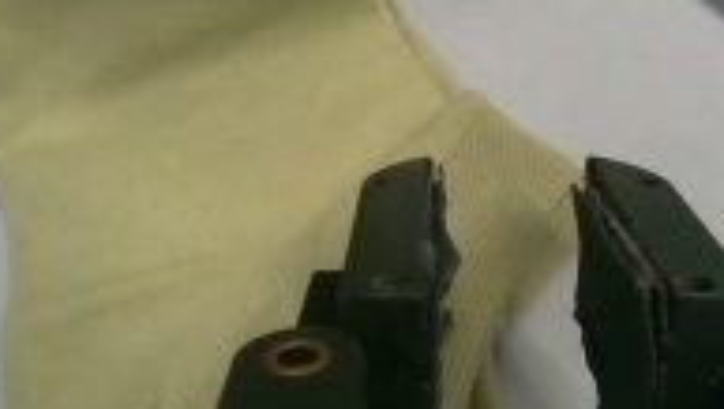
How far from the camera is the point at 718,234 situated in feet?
0.45

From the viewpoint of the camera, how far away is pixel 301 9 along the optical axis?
6.31 inches

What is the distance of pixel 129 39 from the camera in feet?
0.52

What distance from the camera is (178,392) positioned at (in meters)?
0.12

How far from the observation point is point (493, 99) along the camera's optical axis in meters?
0.15

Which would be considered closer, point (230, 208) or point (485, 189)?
point (485, 189)

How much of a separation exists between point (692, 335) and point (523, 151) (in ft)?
0.19

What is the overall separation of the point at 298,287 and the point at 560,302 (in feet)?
0.13

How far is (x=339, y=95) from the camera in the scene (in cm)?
15.3

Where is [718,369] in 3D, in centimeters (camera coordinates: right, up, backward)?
(3.2, -1.5, -7.1)

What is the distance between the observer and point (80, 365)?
0.407 feet

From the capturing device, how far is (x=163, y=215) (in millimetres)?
139

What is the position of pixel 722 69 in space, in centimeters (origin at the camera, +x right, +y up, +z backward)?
(7.1, 2.6, -15.3)

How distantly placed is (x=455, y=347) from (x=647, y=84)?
7.5 cm

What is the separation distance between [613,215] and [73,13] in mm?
118

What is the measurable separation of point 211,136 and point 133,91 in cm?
2.0

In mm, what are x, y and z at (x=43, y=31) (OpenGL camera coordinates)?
(-61, 33, -162)

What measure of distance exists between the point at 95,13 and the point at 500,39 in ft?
0.26

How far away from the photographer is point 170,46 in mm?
158
